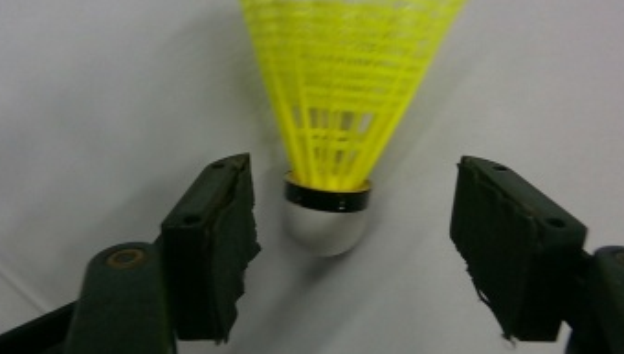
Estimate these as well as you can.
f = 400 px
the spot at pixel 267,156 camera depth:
14 cm
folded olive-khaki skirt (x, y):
not in the image
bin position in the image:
no bin in view
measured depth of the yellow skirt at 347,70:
10 cm
